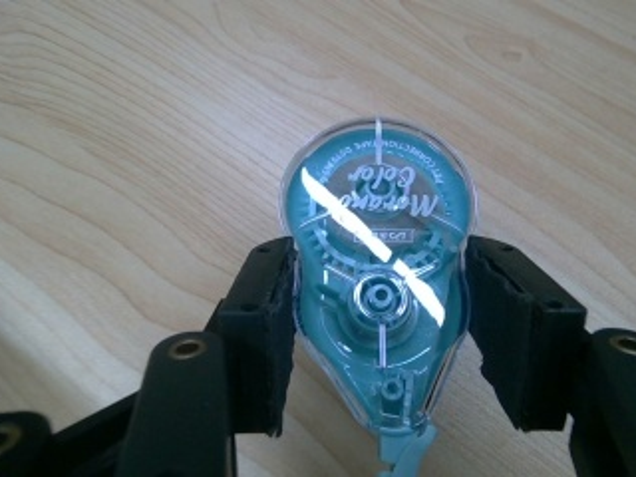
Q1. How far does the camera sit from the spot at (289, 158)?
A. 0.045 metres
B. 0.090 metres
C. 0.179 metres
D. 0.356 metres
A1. C

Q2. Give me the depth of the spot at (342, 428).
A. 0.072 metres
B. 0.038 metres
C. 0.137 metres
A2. C

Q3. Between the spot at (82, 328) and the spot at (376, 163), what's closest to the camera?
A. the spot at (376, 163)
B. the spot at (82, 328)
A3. A

